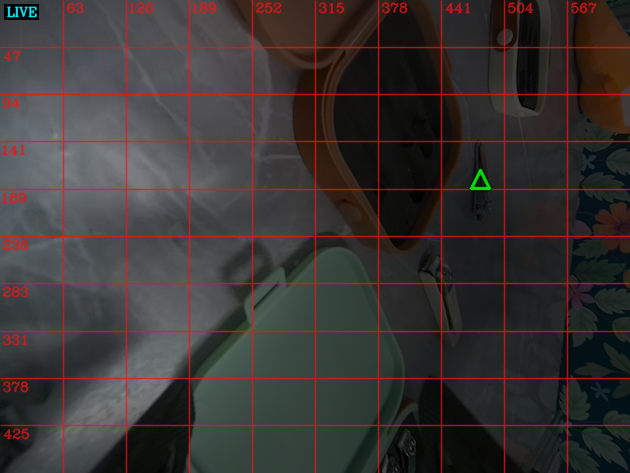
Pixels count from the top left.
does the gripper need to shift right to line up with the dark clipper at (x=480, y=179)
yes
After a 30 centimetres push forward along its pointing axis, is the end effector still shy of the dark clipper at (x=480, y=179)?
no
